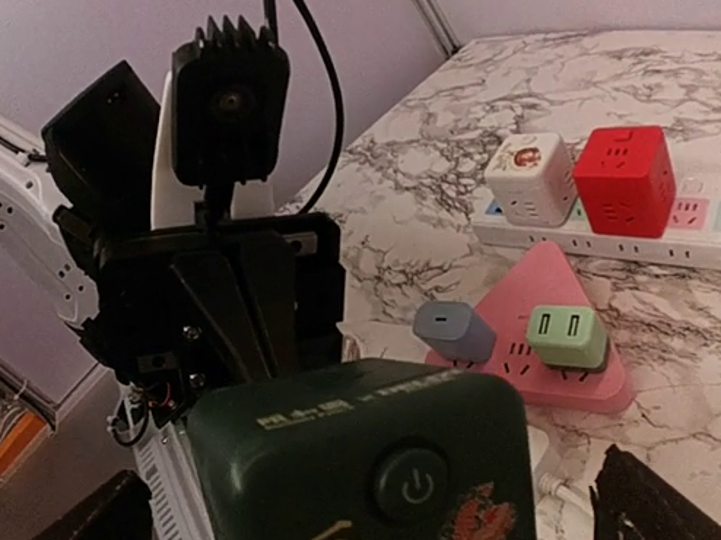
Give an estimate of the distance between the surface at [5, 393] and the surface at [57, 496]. 24.8 cm.
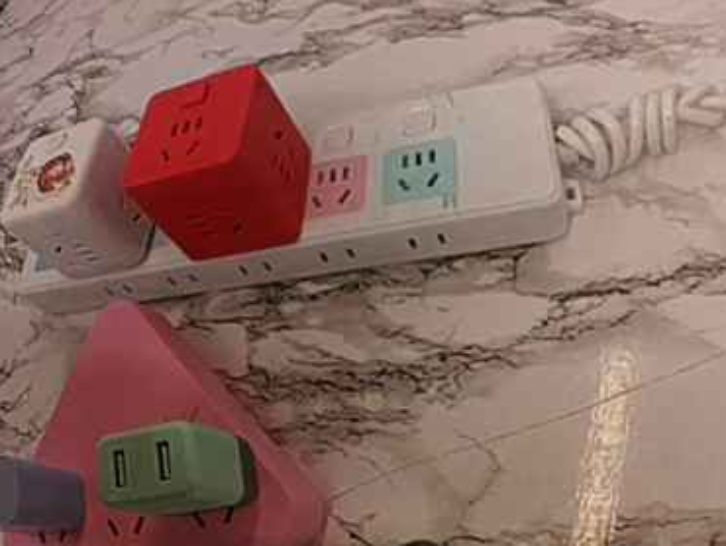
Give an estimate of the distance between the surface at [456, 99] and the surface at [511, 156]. 4.9 cm.
